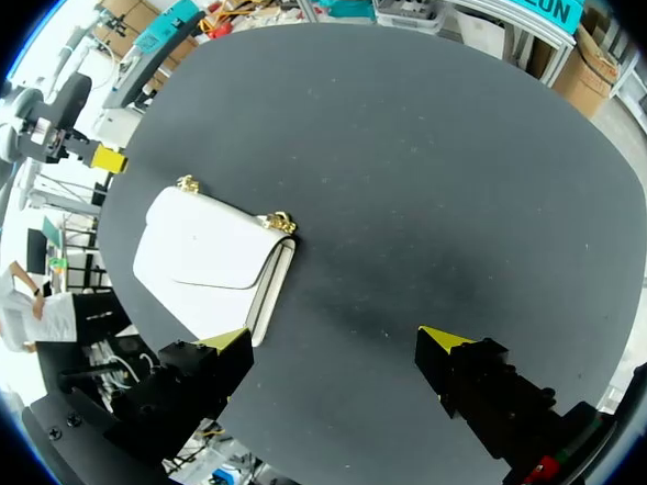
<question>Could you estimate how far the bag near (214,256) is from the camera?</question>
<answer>The camera is 20.3 cm from the bag near (214,256).</answer>
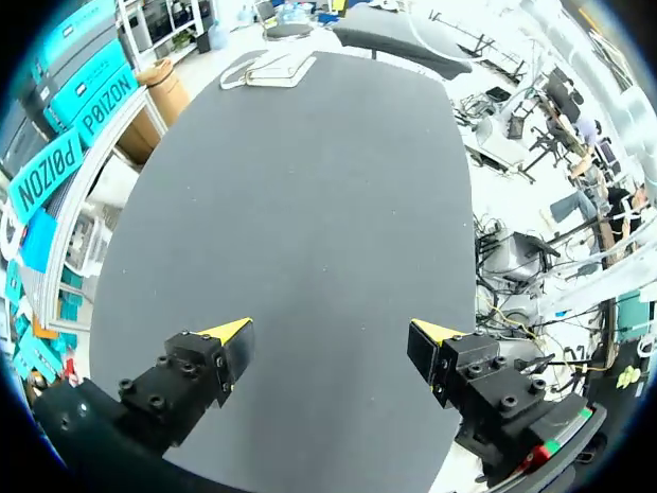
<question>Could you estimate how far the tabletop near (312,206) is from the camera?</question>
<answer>The camera is 33.6 cm from the tabletop near (312,206).</answer>
